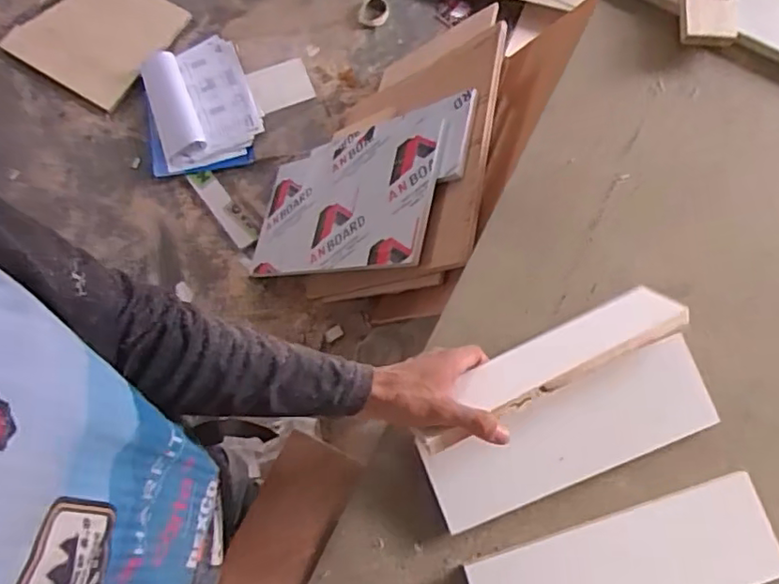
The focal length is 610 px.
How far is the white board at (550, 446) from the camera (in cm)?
63.6
